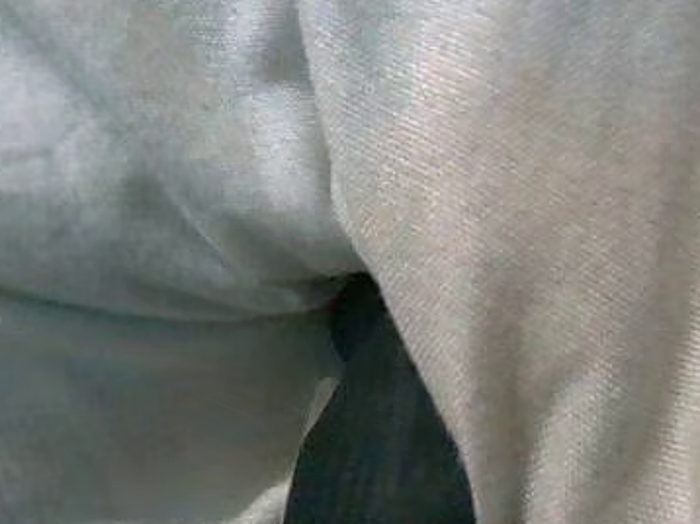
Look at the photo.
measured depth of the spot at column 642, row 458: 6cm
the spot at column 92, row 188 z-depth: 7cm
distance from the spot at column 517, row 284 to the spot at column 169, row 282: 4cm
